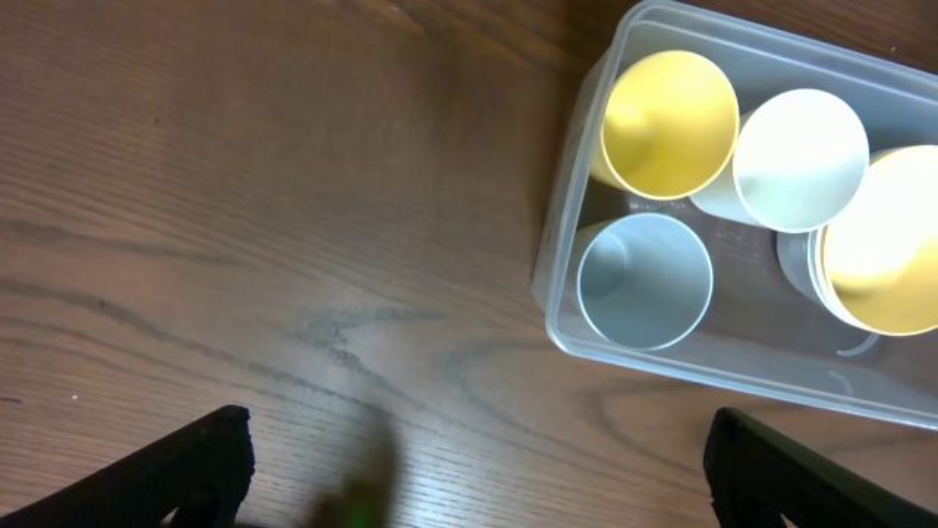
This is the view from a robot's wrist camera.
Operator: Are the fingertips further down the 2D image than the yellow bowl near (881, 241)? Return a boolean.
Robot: True.
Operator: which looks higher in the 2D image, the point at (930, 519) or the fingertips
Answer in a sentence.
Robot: In the 2D image, the fingertips appear higher than the point at (930, 519).
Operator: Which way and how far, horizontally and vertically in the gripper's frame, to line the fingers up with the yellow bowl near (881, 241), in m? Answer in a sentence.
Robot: In the gripper's frame, pointing the fingers straight at the yellow bowl near (881, 241) calls for a shift of 0.290 m to the right and 0.060 m down.
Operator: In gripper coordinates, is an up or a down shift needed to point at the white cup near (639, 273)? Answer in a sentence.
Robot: In gripper coordinates, the vertical direction toward the white cup near (639, 273) is down.
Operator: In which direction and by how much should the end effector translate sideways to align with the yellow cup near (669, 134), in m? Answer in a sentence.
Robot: The side-to-side move that centers the gripper on the yellow cup near (669, 134) is 0.125 m to the right.
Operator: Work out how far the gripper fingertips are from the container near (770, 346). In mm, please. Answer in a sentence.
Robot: From the end effector fingertips to the container near (770, 346) it is 355 mm.
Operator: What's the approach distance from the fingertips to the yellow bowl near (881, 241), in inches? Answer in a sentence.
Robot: The remaining forward travel before the fingers are even with the yellow bowl near (881, 241) is 9.3 in.
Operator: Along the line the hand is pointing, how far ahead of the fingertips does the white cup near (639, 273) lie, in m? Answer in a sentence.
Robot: The axial distance from the jaws to the white cup near (639, 273) is 0.217 m.
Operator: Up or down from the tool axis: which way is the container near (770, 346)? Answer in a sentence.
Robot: To aim directly at the container near (770, 346), the end effector must shift, in its own frame, down.
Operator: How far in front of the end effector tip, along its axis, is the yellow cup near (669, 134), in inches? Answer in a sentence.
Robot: The along-axis distance from the fingertips to the yellow cup near (669, 134) works out to 9.4 in.
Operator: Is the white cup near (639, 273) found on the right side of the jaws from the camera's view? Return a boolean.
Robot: True
